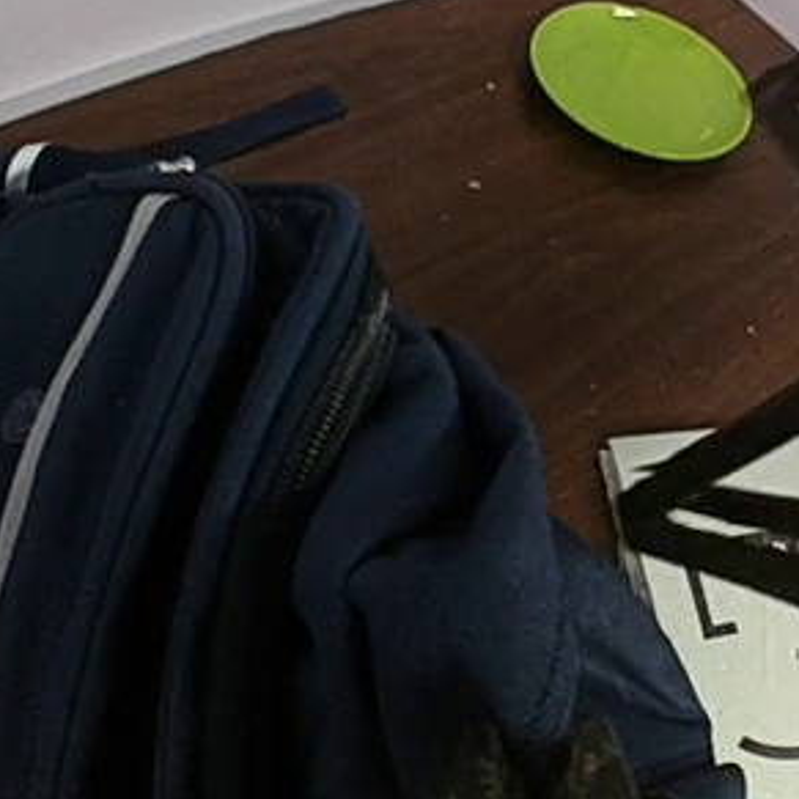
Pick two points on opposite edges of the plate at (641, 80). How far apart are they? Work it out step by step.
Actual span ≈ 15.5 cm
Edges: (534, 28), (747, 135)
Span in the image = √((747 − 534)² + (135 − 28)²) = 238 px
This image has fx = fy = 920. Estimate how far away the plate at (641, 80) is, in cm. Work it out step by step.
Distance from the camera = focal length × actual span / span in the image = 920 × 15.5 / 238 = 59.9 cm
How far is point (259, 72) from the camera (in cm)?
52.6
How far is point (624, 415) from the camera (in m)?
0.45
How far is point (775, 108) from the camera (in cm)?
22.5
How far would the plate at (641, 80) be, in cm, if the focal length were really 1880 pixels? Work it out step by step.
Distance from the camera = focal length × actual span / span in the image = 1880 × 15.5 / 238 = 122.4 cm
